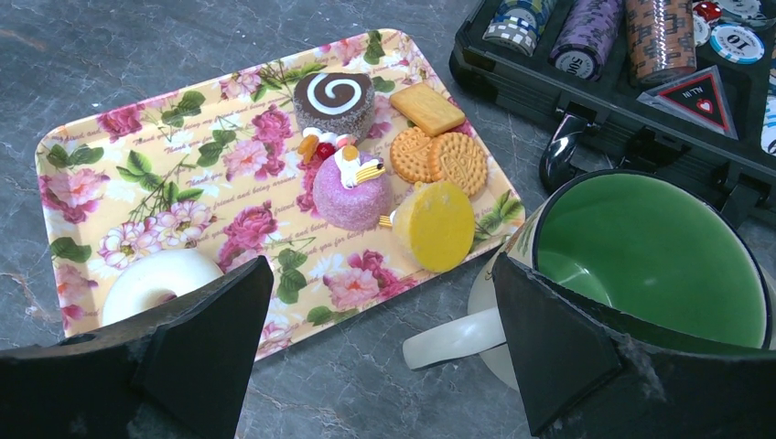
- Estimate where the yellow biscuit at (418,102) is relative to the camera in 3D, returning x, y, z in cm with axes x right, y down, z forward.
= (2.5, -9.1, 30.7)
- Please provide the camera-relative position of the green-lined mug as an (x, y, z) triple in cm, using the convention x right, y down, z forward.
= (13.4, 1.0, 22.2)
- Estimate the camera-relative 3D coordinates of the white donut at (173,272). Units: cm. Axes: x right, y down, z forward.
= (-12.2, 2.9, 22.5)
- Could you estimate the x, y, z coordinates of the yellow treat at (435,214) relative to the camera? I'd like them in cm, and the axes are x right, y down, z forward.
= (3.0, -0.4, 24.0)
